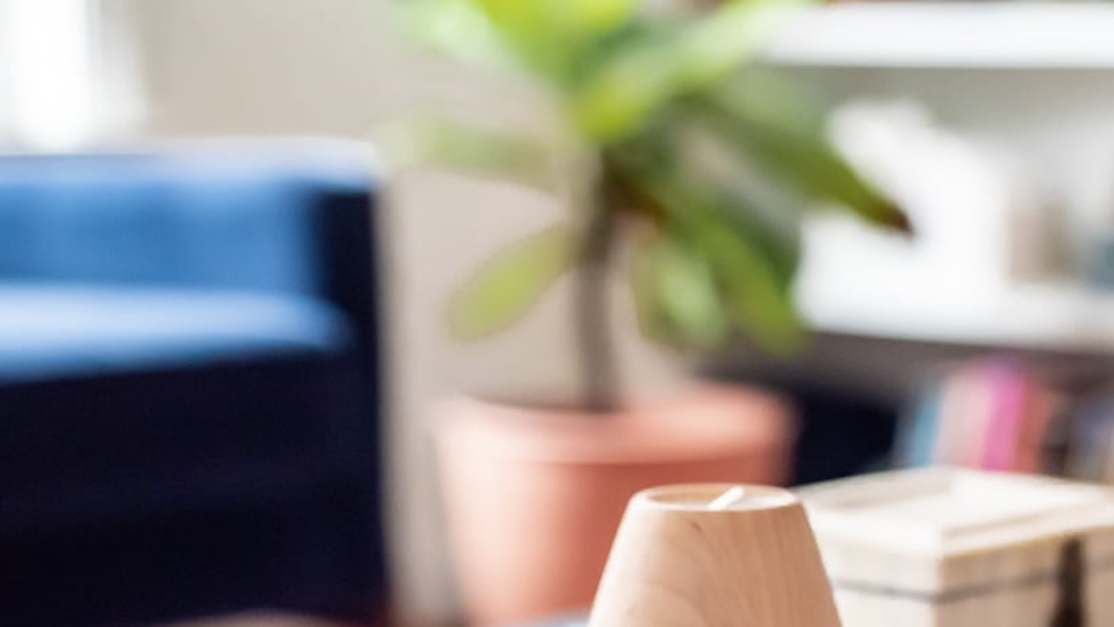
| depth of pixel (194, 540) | 7.5 feet |
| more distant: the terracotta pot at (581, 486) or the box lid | the terracotta pot |
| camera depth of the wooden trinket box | 3.9 feet |
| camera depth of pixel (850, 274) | 9.1 feet |
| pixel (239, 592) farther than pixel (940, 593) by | 3.8 feet |
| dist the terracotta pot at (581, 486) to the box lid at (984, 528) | 4.1 feet |
